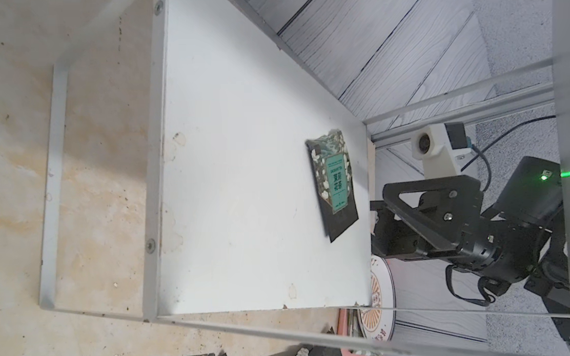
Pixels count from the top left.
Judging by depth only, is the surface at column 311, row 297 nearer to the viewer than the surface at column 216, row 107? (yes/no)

No

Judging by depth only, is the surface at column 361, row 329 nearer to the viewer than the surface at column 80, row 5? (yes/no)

No

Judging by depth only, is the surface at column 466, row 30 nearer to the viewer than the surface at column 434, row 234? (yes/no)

No

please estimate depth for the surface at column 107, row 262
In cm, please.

29.6

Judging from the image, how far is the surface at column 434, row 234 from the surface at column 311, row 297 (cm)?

12.9

